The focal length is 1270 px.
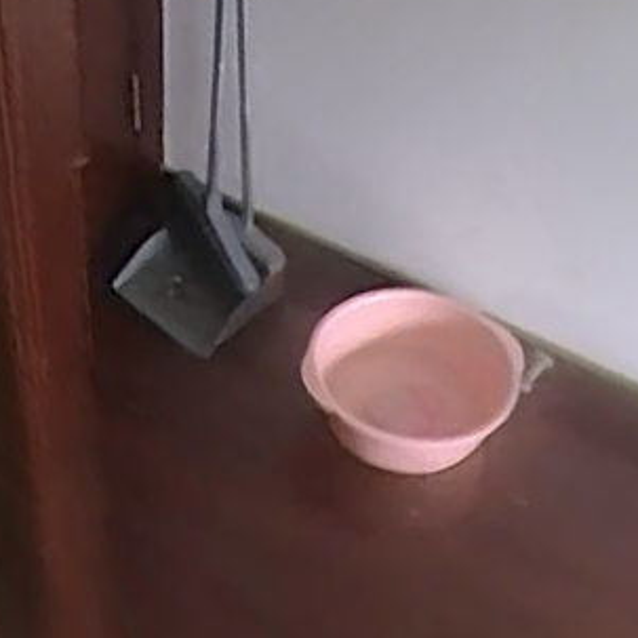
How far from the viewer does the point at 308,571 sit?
194.4 centimetres

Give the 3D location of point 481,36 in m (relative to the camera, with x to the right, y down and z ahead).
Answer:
(0.243, -0.422, 1.902)

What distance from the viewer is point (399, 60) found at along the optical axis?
191.2 cm

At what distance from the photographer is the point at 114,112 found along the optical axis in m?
2.029

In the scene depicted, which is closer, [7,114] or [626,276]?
[7,114]

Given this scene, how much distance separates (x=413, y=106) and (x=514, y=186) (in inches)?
8.62

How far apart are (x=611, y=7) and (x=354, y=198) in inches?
19.28

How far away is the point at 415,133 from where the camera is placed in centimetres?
198.7

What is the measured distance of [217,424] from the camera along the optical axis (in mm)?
1998

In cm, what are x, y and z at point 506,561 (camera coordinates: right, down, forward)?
(28.4, 36.7, 191.1)

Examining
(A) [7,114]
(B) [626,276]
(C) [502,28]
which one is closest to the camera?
(A) [7,114]

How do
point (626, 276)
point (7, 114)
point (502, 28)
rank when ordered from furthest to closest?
point (626, 276) → point (502, 28) → point (7, 114)

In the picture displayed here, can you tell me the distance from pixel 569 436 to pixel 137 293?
718 millimetres

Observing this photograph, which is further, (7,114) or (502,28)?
(502,28)

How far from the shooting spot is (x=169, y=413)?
1.997 metres

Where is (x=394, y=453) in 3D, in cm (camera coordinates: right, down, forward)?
(10.9, 19.4, 181.6)

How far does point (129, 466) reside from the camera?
198.9 centimetres

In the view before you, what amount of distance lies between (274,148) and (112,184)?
29.1 cm

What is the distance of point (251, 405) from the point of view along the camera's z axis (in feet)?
6.557

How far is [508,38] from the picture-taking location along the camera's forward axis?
1908 millimetres

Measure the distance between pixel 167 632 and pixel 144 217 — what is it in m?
0.675

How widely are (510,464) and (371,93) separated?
0.611m

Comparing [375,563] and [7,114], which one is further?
[375,563]
